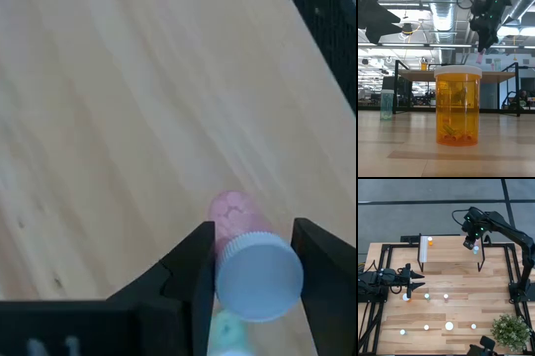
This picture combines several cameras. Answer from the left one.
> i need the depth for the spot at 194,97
20.6 cm
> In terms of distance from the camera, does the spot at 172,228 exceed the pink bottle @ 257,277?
yes
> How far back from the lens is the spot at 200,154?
20.4 cm
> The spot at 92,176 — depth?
21.1 cm
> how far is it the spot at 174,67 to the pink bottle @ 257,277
15.9 cm
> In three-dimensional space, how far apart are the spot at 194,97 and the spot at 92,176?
8.2 cm
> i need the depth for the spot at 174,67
20.9 cm
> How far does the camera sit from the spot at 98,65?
21.5 cm
